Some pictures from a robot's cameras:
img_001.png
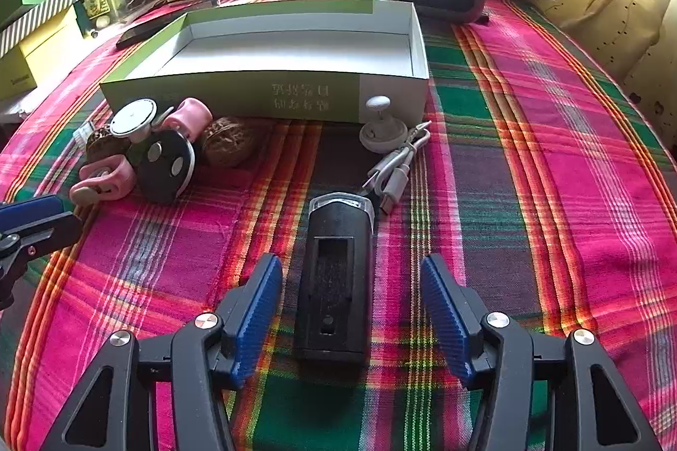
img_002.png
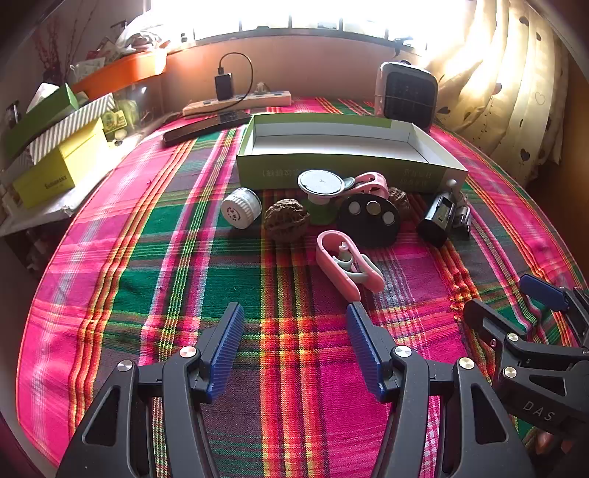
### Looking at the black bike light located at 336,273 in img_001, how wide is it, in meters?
Approx. 0.025 metres.

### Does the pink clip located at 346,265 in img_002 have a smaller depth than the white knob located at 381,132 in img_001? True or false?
True.

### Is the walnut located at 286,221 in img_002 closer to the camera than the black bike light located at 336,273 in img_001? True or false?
False.

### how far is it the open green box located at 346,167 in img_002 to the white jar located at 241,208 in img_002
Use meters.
Approx. 0.098 metres.

